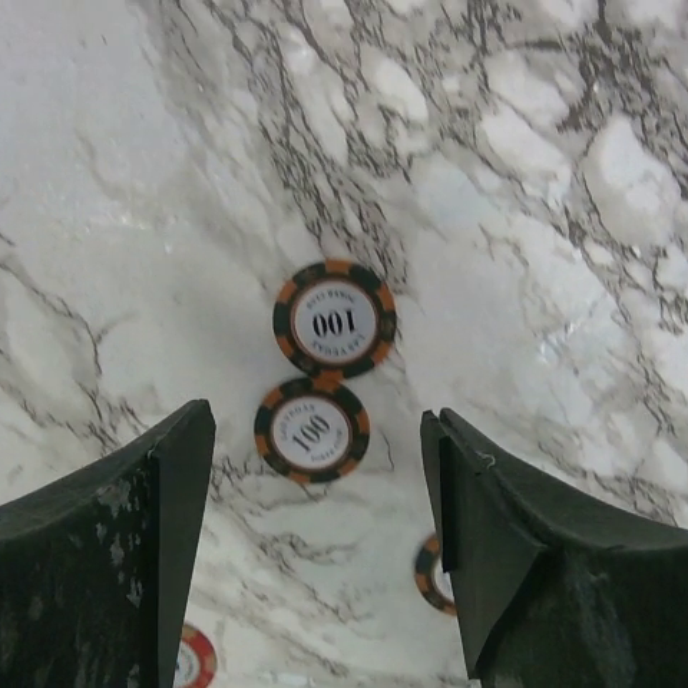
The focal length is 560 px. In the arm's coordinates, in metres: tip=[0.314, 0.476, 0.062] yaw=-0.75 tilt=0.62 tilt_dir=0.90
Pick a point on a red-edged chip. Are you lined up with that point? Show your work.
Red-edged chip: pixel (195, 661)
Where the gripper would land, going straight down: (331, 375)
Offset right in the picture ≈ -0.058 m
Offset up in the picture ≈ -0.124 m
Picture right, in the arm's axes = (cos(yaw), sin(yaw)) = (cos(-0.75), sin(-0.75)) = (0.732, -0.682)
Picture up, in the arm's axes = (-sin(yaw), cos(yaw)) = (0.682, 0.732)
Move = offset right * picture right + offset up * picture up = -0.058 * (0.732, -0.682) + (-0.124) * (0.682, 0.732) = (-0.127, -0.051) m
Goal = tip + move = (0.314, 0.476) + (-0.127, -0.051) = (0.187, 0.425) m
Length of the move = sqrt((-0.127)^2 + (-0.051)^2) = 0.137 m
Lined up (within 0.02 m)? 0.137 >= 0.02, so no
